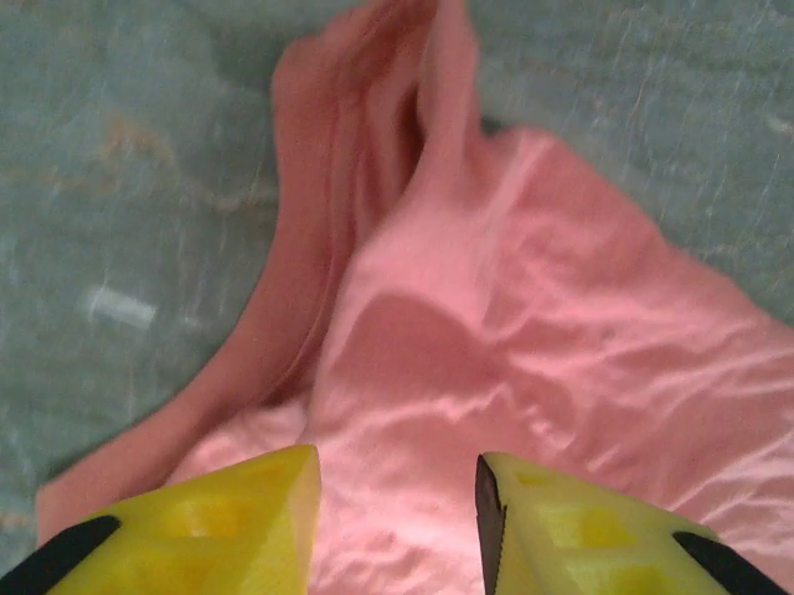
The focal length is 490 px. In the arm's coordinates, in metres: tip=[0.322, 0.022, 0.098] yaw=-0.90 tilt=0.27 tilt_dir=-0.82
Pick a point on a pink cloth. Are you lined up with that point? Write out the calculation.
Pink cloth: pixel (464, 298)
Where the gripper would land: (356, 366)
Error right in the picture: about 0.036 m
Error up in the picture: about 0.008 m
Picture right, in the arm's axes = (cos(yaw), sin(yaw)) = (cos(-0.90), sin(-0.90)) = (0.622, -0.783)
Picture up, in the arm's axes = (-sin(yaw), cos(yaw)) = (0.783, 0.622)
Move = error right * picture right + error up * picture up = 0.036 * (0.622, -0.783) + 0.008 * (0.783, 0.622) = (0.029, -0.023) m
Target = tip + move = (0.322, 0.022) + (0.029, -0.023) = (0.351, -0.001) m
Length of the move = sqrt(0.029^2 + (-0.023)^2) = 0.037 m
Lined up (within 0.02 m)? 0.037 >= 0.02, so no
